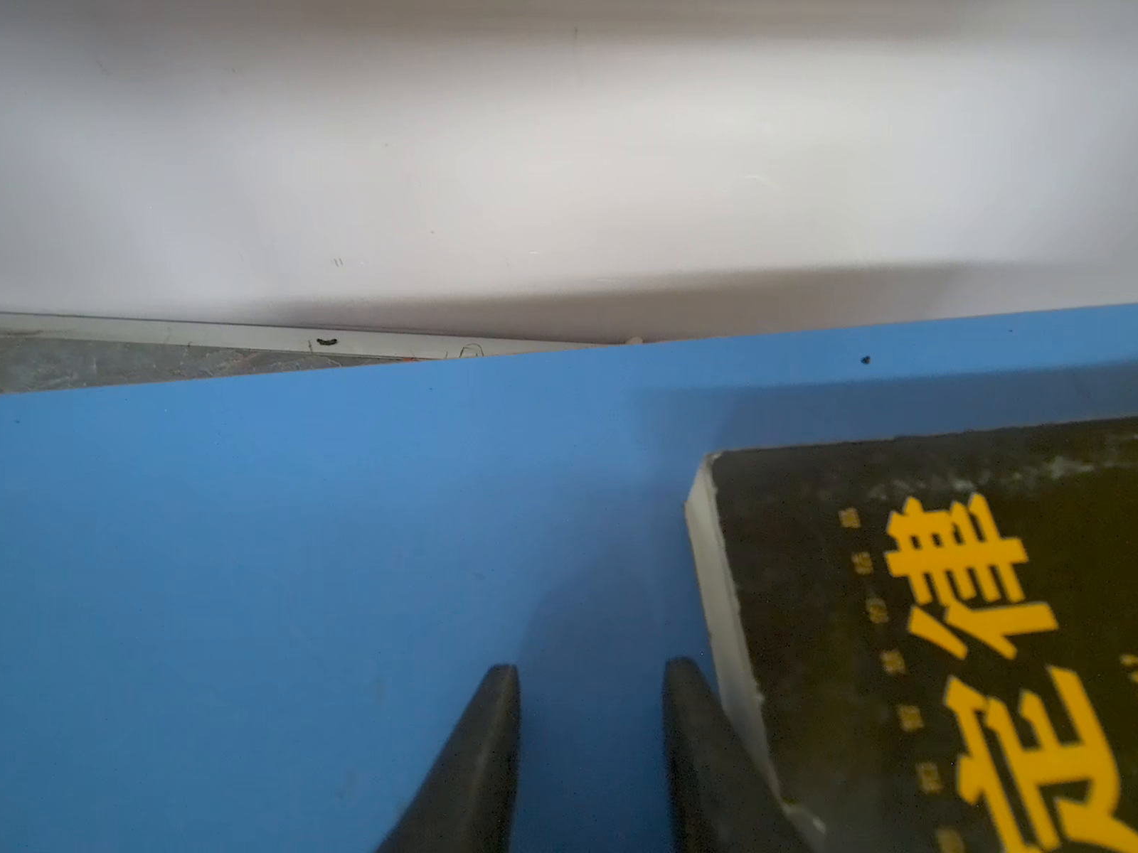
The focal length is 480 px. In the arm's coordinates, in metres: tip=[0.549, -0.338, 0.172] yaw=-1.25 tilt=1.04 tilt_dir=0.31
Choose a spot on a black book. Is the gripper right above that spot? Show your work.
Black book: at (979, 605)
Spot straight below the gripper: (578, 700)
Error right in the image ≈ 0.072 m
Error up in the image ≈ 0.012 m
Image right, in the arm's axes = (cos(yaw), sin(yaw)) = (cos(-1.25), sin(-1.25)) = (0.315, -0.949)
Image up, in the arm's axes = (-sin(yaw), cos(yaw)) = (0.949, 0.315)
Move = error right * image right + error up * image up = 0.072 * (0.315, -0.949) + 0.012 * (0.949, 0.315) = (0.034, -0.065) m
New position = tip + move = (0.549, -0.338) + (0.034, -0.065) = (0.583, -0.403) m
Length of the move = sqrt(0.034^2 + (-0.065)^2) = 0.073 m
Lined up (within 0.02 m)? 0.073 >= 0.02, so no
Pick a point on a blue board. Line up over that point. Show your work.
Blue board: at (215, 584)
Spot straight below the gripper: (578, 700)
Error right in the image ≈ -0.085 m
Error up in the image ≈ 0.024 m
Image right, in the arm's axes = (cos(yaw), sin(yaw)) = (cos(-1.25), sin(-1.25)) = (0.315, -0.949)
Image up, in the arm's axes = (-sin(yaw), cos(yaw)) = (0.949, 0.315)
Move = error right * image right + error up * image up = -0.085 * (0.315, -0.949) + 0.024 * (0.949, 0.315) = (-0.004, 0.088) m
New position = tip + move = (0.549, -0.338) + (-0.004, 0.088) = (0.545, -0.250) m
Length of the move = sqrt((-0.004)^2 + 0.088^2) = 0.088 m
Lined up already (within 0.02 m)? 0.088 >= 0.02, so no
